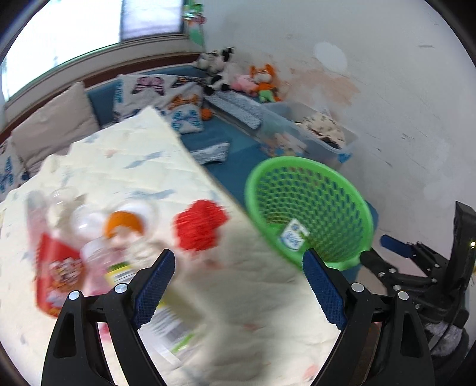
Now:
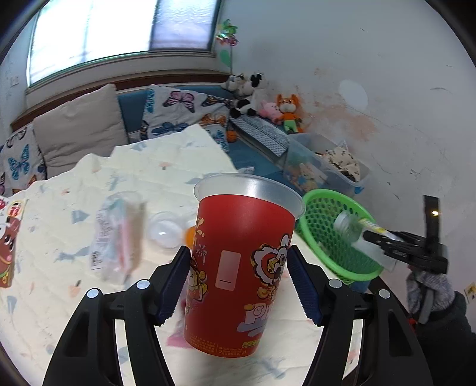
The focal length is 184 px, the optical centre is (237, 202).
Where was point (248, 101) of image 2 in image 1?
[221, 77]
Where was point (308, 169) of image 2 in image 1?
[285, 139]
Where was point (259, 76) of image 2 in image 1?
[230, 50]
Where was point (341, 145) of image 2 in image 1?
[322, 111]
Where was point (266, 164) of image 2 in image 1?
[242, 139]
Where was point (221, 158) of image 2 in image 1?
[166, 137]
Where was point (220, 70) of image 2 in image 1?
[194, 50]
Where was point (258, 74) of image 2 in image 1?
[229, 48]
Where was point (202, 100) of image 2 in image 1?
[172, 81]
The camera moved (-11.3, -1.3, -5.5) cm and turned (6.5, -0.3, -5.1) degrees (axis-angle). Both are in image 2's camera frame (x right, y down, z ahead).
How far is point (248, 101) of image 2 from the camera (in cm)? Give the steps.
In image 1: (221, 77)
Lens distortion: too large to triangulate
Depth: about 116.4 cm
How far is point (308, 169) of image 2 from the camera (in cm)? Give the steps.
In image 1: (285, 139)
Lens distortion: too large to triangulate
Depth: about 84.5 cm
